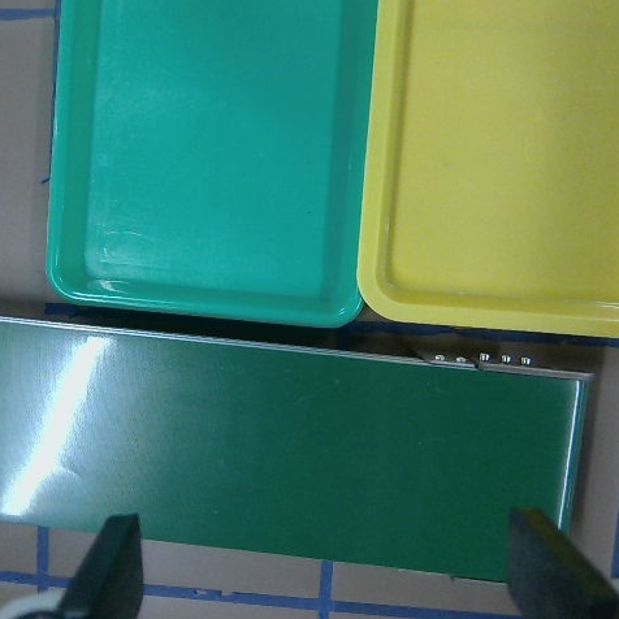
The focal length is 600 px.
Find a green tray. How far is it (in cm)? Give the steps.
Position in the image: (211, 128)
Edges: (53, 145), (363, 161)
Apparent size = √((363 − 53)² + (161 − 145)²) = 310 px
Actual size ≈ 24.2 cm
Depth = focal length × actual size / apparent size = 600 × 24.2 / 310 = 46.8 cm
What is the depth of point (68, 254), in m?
0.48
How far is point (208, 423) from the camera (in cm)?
43.2
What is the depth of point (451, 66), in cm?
46.7
